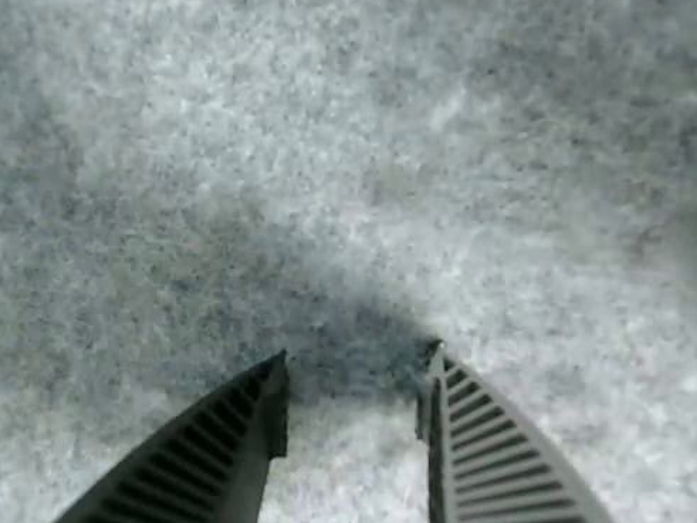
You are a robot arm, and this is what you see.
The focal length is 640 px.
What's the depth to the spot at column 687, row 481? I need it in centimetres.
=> 12.0 centimetres
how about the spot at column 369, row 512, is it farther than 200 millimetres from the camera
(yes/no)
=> No
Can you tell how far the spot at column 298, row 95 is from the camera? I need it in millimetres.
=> 115 millimetres
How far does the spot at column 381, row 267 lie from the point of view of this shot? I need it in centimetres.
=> 11.7 centimetres
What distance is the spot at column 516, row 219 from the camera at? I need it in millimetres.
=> 115 millimetres
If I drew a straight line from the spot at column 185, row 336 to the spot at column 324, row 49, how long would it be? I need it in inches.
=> 2.3 inches
